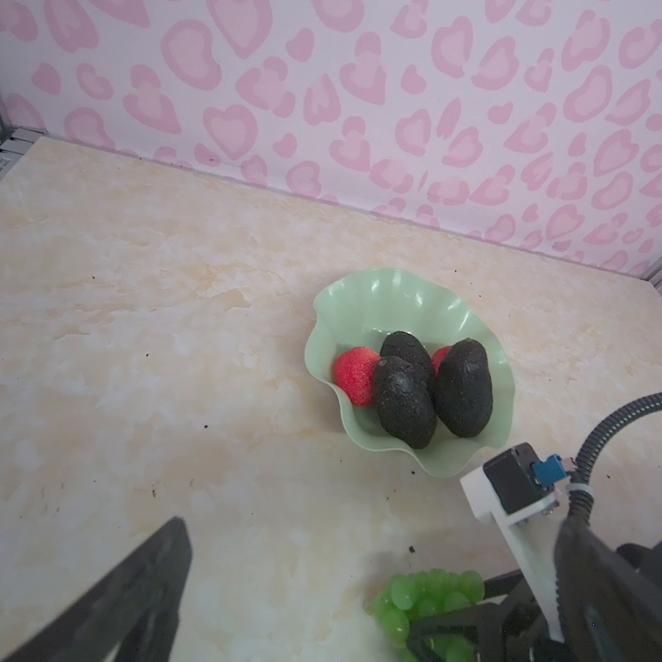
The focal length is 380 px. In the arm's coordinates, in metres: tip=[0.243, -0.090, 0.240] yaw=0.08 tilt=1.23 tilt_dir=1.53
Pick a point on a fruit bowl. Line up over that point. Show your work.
Fruit bowl: at (377, 302)
Where the gripper would land: (254, 643)
Offset right in the picture ~ 0.079 m
Offset up in the picture ~ 0.295 m
Picture right, in the arm's axes = (cos(yaw), sin(yaw)) = (cos(0.08), sin(0.08)) = (0.997, 0.080)
Picture up, in the arm's axes = (-sin(yaw), cos(yaw)) = (-0.080, 0.997)
Move = offset right * picture right + offset up * picture up = 0.079 * (0.997, 0.080) + 0.295 * (-0.080, 0.997) = (0.055, 0.300) m
Target = tip + move = (0.243, -0.090) + (0.055, 0.300) = (0.298, 0.210) m
Distance to move = sqrt(0.055**2 + 0.300**2) = 0.305 m
Lined up already (within 0.02 m)? 0.305 >= 0.02, so no
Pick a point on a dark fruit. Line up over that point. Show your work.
Dark fruit: at (403, 398)
Where the gripper would land: (254, 643)
Offset right in the picture ~ 0.087 m
Offset up in the picture ~ 0.152 m
Picture right, in the arm's axes = (cos(yaw), sin(yaw)) = (cos(0.08), sin(0.08)) = (0.997, 0.080)
Picture up, in the arm's axes = (-sin(yaw), cos(yaw)) = (-0.080, 0.997)
Move = offset right * picture right + offset up * picture up = 0.087 * (0.997, 0.080) + 0.152 * (-0.080, 0.997) = (0.075, 0.159) m
Target = tip + move = (0.243, -0.090) + (0.075, 0.159) = (0.318, 0.069) m
Distance to move = sqrt(0.075**2 + 0.159**2) = 0.176 m
Lined up already (within 0.02 m)? 0.176 >= 0.02, so no
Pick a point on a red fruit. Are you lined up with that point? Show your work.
Red fruit: at (355, 367)
Where the gripper would land: (254, 643)
Offset right in the picture ~ 0.049 m
Offset up in the picture ~ 0.190 m
Picture right, in the arm's axes = (cos(yaw), sin(yaw)) = (cos(0.08), sin(0.08)) = (0.997, 0.080)
Picture up, in the arm's axes = (-sin(yaw), cos(yaw)) = (-0.080, 0.997)
Move = offset right * picture right + offset up * picture up = 0.049 * (0.997, 0.080) + 0.190 * (-0.080, 0.997) = (0.034, 0.193) m
Target = tip + move = (0.243, -0.090) + (0.034, 0.193) = (0.277, 0.103) m
Distance to move = sqrt(0.034**2 + 0.193**2) = 0.196 m
Lined up (within 0.02 m)? 0.196 >= 0.02, so no
